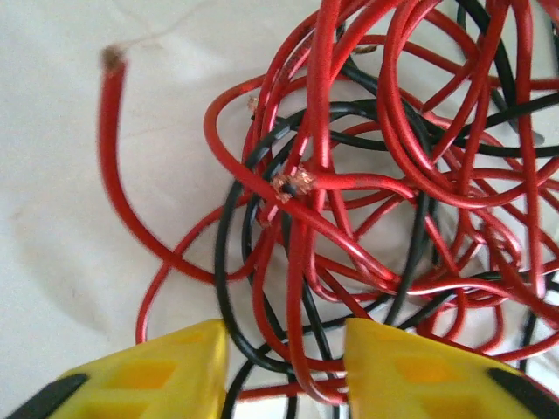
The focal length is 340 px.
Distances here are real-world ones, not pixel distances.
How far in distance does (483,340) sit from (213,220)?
0.378 feet

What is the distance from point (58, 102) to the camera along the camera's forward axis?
10.4 centimetres

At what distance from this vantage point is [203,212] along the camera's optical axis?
11.2 cm

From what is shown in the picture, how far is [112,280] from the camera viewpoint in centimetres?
10.5

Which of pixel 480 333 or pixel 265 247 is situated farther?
pixel 480 333

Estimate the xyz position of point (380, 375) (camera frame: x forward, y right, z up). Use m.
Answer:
(0.063, 0.019, -0.031)

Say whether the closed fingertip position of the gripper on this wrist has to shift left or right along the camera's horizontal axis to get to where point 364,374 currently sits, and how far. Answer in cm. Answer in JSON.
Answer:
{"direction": "right", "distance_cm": 1.7}

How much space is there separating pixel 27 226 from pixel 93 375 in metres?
0.06

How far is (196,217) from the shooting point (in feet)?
0.36

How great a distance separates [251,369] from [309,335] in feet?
0.07

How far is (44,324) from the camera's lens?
10.0 cm

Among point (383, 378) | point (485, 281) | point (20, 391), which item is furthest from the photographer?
point (485, 281)

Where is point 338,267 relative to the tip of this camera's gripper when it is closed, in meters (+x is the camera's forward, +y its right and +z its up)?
(0.017, 0.017, 0.016)

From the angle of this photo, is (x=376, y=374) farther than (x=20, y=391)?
No

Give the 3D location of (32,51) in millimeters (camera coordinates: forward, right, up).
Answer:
(103, -75, 48)

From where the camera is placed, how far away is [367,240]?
0.12 meters

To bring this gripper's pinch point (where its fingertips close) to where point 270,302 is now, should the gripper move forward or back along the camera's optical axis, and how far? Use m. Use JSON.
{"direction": "forward", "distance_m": 0.021}

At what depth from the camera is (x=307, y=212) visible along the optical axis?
82 mm

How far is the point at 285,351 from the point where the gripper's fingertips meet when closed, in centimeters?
0.9

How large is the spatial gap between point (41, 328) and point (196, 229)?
53mm

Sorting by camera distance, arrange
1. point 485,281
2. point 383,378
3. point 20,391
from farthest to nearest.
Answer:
point 485,281
point 20,391
point 383,378

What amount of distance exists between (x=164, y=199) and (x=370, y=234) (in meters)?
0.07

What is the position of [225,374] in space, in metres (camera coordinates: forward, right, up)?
(0.094, -0.015, -0.045)

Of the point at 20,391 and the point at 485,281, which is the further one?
the point at 485,281

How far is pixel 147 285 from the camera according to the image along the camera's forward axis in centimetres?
10.7

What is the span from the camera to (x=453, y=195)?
98mm

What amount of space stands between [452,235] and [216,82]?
104 mm
